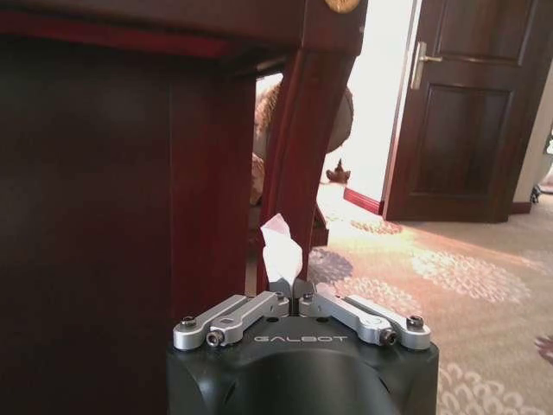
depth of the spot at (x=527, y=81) About 1951 mm.
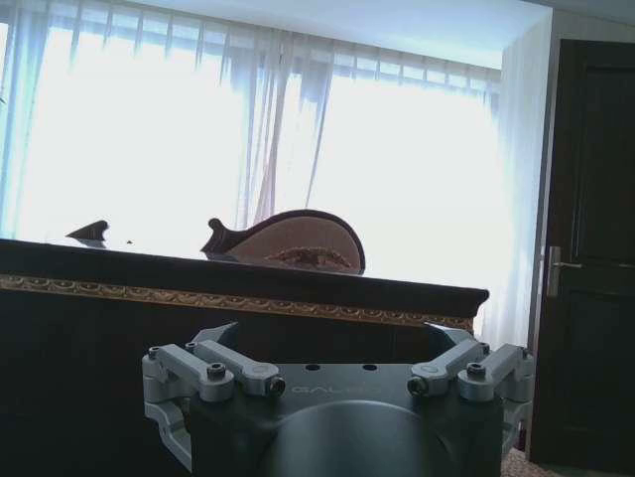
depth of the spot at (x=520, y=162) About 2133 mm.
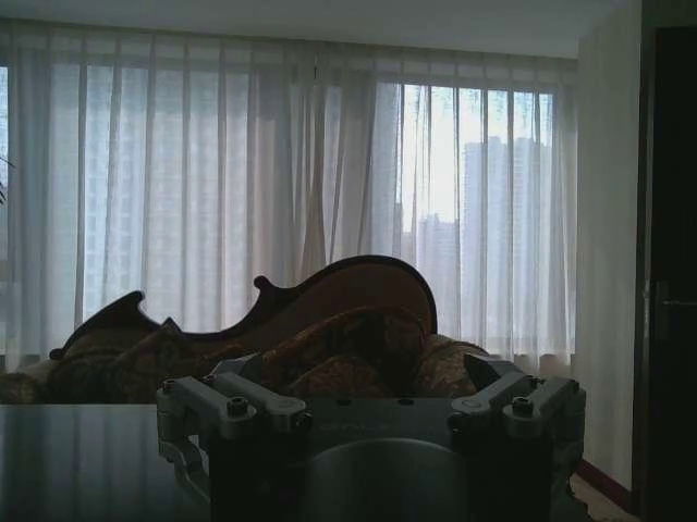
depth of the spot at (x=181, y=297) About 2503 mm.
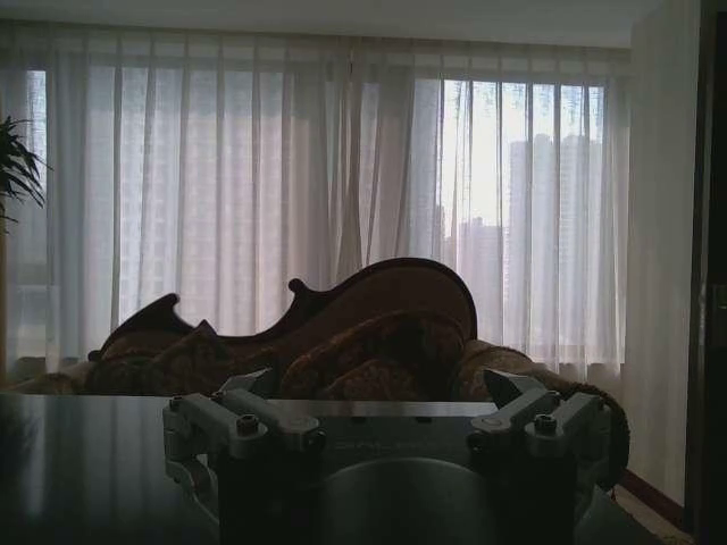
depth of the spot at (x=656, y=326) About 1978 mm.
